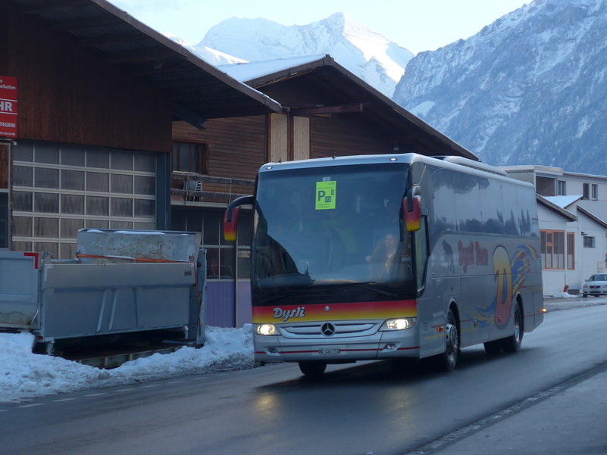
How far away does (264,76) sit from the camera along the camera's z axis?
3399 centimetres

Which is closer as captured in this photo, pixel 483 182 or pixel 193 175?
pixel 483 182

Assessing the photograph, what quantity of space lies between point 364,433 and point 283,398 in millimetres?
3464

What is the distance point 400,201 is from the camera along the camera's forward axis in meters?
16.3

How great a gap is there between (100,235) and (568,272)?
5692 centimetres

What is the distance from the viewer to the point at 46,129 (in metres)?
25.7

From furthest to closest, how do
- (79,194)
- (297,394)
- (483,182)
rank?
(79,194), (483,182), (297,394)

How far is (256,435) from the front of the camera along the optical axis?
11154 mm

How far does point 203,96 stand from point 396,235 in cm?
1396

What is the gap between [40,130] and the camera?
25.6 m

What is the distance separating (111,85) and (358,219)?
495 inches

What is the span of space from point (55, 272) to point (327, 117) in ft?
67.8

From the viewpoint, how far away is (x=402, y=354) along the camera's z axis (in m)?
15.9

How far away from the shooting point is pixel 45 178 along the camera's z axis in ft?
86.3

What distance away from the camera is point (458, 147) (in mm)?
40302

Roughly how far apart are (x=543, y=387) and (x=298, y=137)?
73.3 ft

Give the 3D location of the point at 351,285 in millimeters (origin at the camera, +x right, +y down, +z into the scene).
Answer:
(664, 811, 16009)

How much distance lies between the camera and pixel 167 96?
1132 inches

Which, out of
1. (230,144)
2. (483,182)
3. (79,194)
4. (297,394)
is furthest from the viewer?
(230,144)

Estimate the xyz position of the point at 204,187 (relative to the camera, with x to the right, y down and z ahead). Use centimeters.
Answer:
(-276, -113, 3223)

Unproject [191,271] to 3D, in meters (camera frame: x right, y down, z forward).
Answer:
(-2.18, 0.86, 22.41)

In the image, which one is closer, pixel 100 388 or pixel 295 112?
pixel 100 388
